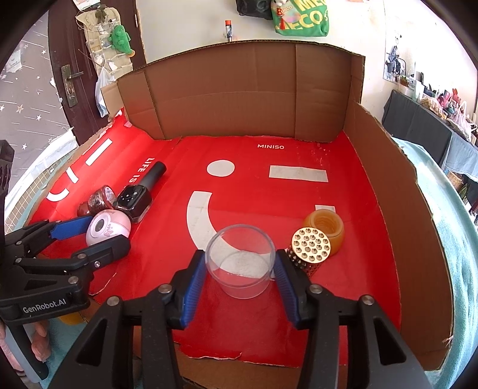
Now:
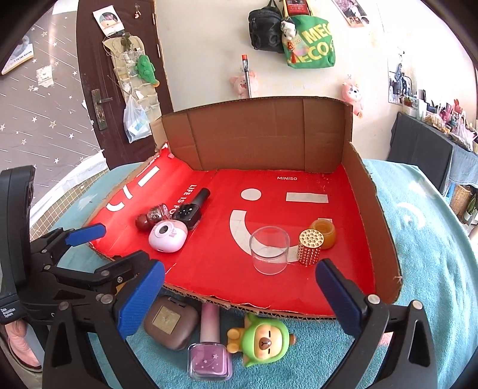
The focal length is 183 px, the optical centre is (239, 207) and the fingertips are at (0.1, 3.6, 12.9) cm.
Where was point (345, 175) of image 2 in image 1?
[349, 146]
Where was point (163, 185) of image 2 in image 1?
[115, 161]
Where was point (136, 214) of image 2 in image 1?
[79, 202]
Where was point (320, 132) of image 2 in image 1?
[317, 88]
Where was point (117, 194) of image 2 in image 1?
[60, 179]
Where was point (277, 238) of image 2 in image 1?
[254, 240]
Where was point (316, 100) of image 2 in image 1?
[313, 46]
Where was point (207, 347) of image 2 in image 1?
out of view
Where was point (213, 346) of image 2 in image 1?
out of view
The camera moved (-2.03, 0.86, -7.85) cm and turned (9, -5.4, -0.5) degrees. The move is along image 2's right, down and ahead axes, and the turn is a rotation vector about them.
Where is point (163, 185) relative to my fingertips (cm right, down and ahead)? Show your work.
Same point in image 1: (115, 161)
Lens distortion: too large to triangulate
Depth ~ 33.1 cm
Right of the camera ~ -14.6 cm
Down from the camera ~ -4.4 cm
Offset = (right, down, depth) - fingertips = (-14.6, -4.4, 33.1) - (0.1, 3.6, 12.9) = (-14.7, -8.0, 20.2) cm
Between the fingers? no
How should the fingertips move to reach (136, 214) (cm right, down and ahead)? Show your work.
Same point in image 1: (79, 202)
Lens distortion: too large to triangulate
Depth ~ 27.4 cm
Right of the camera ~ -17.4 cm
Down from the camera ~ 1.2 cm
Offset = (right, down, depth) - fingertips = (-17.4, 1.2, 27.4) - (0.1, 3.6, 12.9) = (-17.5, -2.4, 14.5) cm
Between the fingers? no
